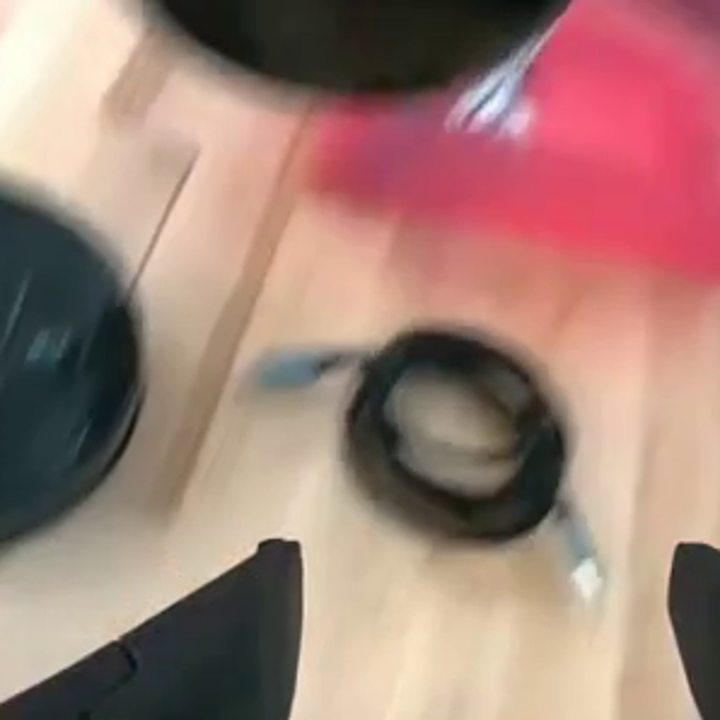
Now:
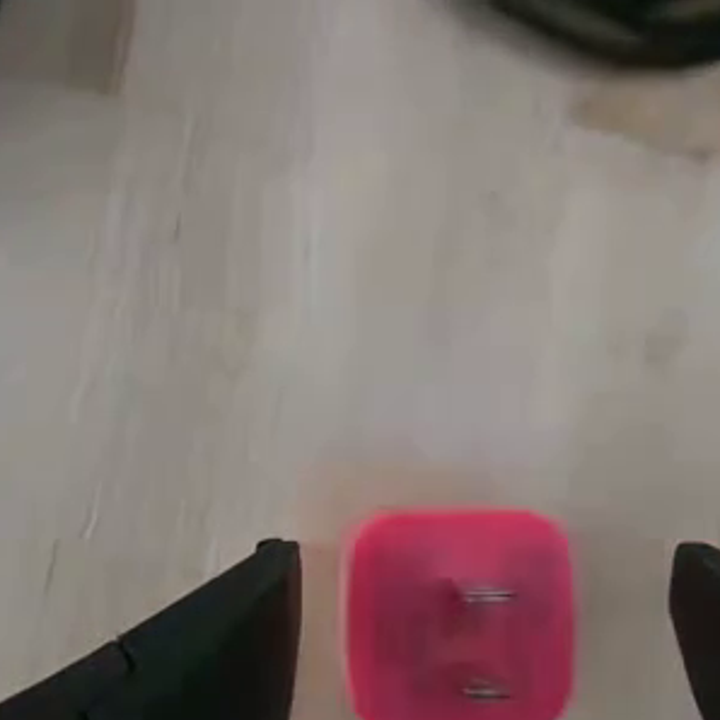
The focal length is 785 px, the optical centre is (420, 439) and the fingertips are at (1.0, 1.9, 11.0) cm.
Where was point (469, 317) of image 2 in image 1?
[355, 677]
